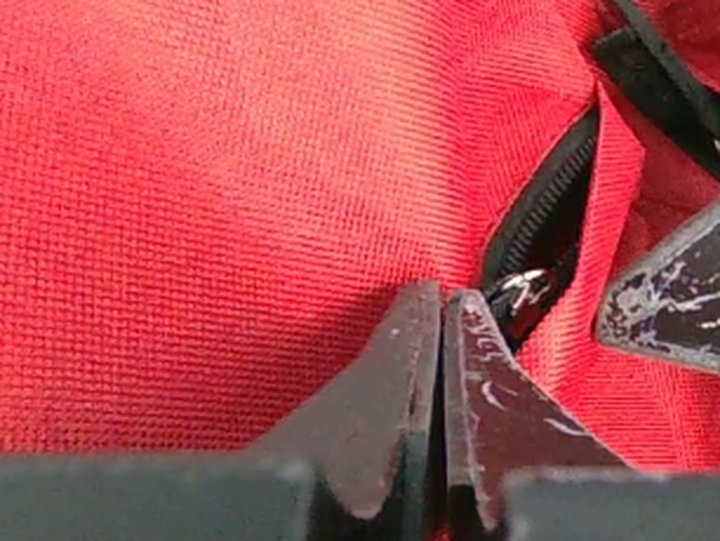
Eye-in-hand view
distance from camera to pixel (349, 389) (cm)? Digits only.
10.3

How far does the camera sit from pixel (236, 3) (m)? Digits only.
0.140

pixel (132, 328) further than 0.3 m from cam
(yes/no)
no

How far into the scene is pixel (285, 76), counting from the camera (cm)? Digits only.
14.3

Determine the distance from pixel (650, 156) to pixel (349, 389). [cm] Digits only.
10.9

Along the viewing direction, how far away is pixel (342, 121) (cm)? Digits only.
14.7

